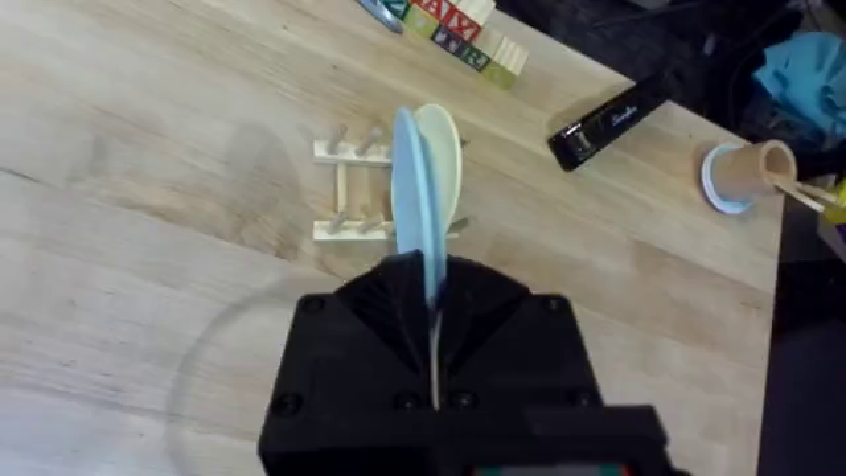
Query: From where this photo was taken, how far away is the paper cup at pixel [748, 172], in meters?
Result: 0.511m.
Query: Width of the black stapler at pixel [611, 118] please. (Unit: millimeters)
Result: 33mm.
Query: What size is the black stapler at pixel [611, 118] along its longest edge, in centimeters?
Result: 14.0cm.
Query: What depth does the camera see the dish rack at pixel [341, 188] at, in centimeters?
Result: 40.9cm.
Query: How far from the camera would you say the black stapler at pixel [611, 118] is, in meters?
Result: 0.450m.
